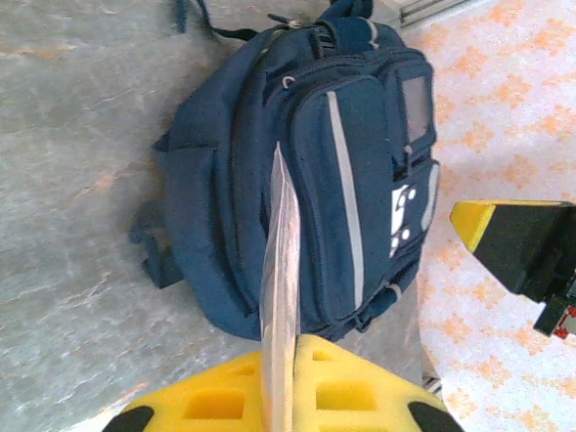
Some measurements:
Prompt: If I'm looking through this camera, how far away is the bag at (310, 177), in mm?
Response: 325 millimetres

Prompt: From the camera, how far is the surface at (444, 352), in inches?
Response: 29.6 inches

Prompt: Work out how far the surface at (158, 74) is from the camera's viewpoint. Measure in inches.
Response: 13.4 inches

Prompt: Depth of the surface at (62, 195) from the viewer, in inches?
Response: 10.8 inches

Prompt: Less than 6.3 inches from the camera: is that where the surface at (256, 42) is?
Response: no

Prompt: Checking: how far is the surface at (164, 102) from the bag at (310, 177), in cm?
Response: 14.8 centimetres

